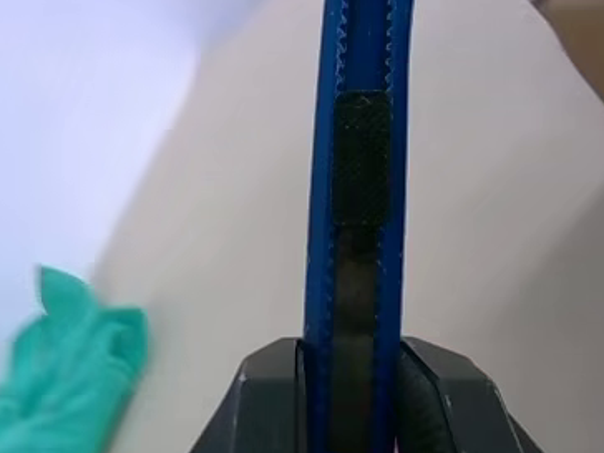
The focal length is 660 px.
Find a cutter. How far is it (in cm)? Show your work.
Location: (357, 199)
Edges: (306, 300), (401, 304)
Span in the image = √((401 - 306)² + (304 - 300)²) = 95 px
True span ≈ 1.3 cm
Depth = focal length · true span / span in the image = 660 · 1.3 / 95 = 9.0 cm
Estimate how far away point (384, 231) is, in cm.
8.9
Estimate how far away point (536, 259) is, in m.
0.236
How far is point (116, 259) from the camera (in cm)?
67.5
